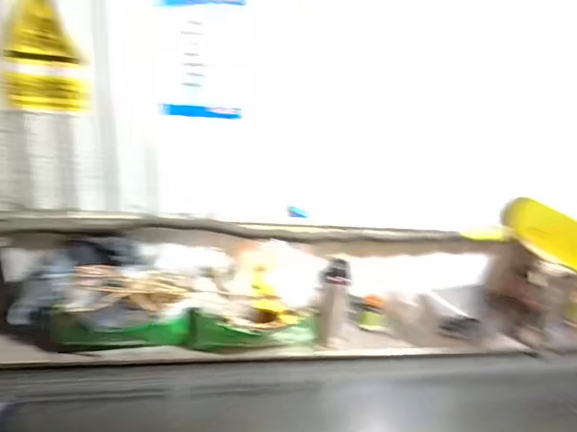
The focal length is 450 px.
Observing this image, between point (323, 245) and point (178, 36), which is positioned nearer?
point (178, 36)

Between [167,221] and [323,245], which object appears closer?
[167,221]

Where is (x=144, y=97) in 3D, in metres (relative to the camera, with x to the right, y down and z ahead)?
(-0.334, -0.276, 1.048)

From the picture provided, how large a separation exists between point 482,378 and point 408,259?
15.70 inches

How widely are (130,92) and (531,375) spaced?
1.261 meters

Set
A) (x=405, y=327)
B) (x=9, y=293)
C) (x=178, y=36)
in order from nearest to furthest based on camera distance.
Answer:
(x=178, y=36) < (x=9, y=293) < (x=405, y=327)

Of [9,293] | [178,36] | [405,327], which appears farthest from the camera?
[405,327]

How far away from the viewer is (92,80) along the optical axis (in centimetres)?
101.5

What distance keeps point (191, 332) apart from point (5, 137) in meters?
0.608

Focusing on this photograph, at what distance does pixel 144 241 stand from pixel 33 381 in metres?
0.398

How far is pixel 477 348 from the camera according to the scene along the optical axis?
1.262m

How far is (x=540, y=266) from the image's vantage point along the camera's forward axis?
43.94 inches

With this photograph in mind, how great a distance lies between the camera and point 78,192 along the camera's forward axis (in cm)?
109.8

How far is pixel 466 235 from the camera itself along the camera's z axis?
1251 mm

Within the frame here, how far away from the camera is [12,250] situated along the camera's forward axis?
3.641 ft

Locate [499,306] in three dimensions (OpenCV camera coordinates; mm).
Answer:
(580, 250, 1243)

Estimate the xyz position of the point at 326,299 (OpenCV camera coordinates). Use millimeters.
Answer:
(99, 215, 1169)

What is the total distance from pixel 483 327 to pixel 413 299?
0.206 meters

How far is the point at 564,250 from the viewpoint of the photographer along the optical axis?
1064 millimetres

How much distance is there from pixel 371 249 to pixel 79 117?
0.844 m

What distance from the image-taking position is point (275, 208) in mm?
1234

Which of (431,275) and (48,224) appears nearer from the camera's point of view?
(48,224)

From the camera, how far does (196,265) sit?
1225 mm
